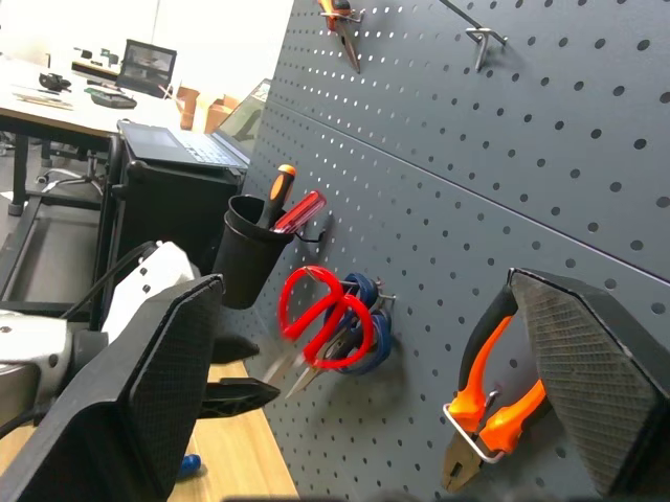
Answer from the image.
The camera is separated from point column 349, row 369 by 13.8 inches.
Along the camera's viewing axis, point column 507, row 448 is 9.4 inches out.
Relative to the camera, point column 286, row 253 sits at a depth of 21.7 inches.
In this image, the depth of point column 43, row 369 is roughly 9.0 inches.
The distance of point column 43, row 369 from point column 286, row 253 is about 13.5 inches.
Going straight from point column 507, row 448 to point column 373, row 232 covers 8.3 inches.
